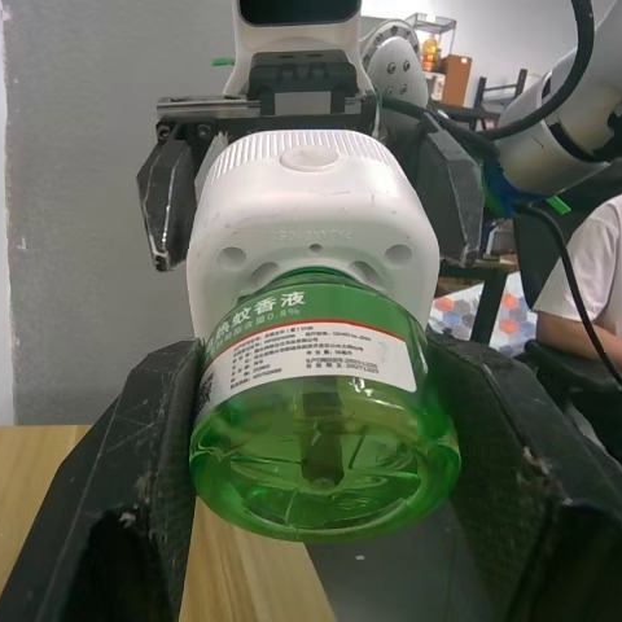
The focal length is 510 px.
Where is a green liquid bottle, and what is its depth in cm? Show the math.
Position in the image: (325, 439)
Opposite edges: (197, 405), (437, 405)
Size in pixels = 437 − 197 = 240 px
Real size ≈ 3.4 cm
Distance = focal length × real size / size in pixels = 510 × 3.4 / 240 = 7.2 cm
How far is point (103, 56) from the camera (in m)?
0.533
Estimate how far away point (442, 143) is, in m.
0.154
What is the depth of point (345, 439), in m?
0.075
